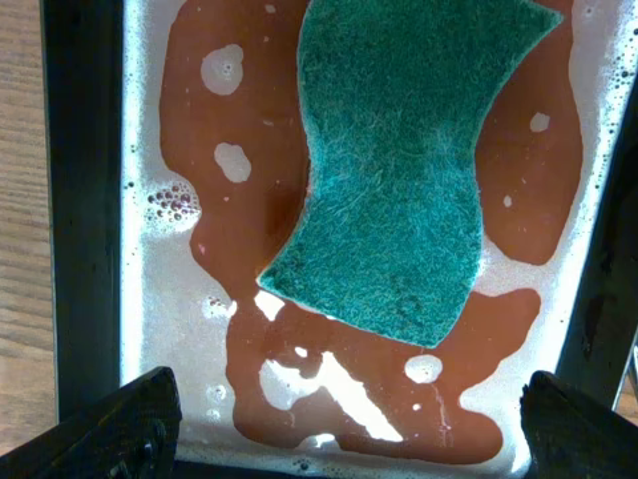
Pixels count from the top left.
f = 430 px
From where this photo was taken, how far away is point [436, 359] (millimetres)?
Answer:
171 mm.
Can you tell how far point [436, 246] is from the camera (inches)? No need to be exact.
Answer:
6 in.
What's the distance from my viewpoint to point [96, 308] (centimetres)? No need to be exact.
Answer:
17 cm.
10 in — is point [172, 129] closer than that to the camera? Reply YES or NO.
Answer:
YES.
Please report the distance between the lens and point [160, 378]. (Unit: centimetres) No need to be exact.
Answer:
9 cm.
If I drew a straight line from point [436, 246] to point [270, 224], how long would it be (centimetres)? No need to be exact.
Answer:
6 cm.
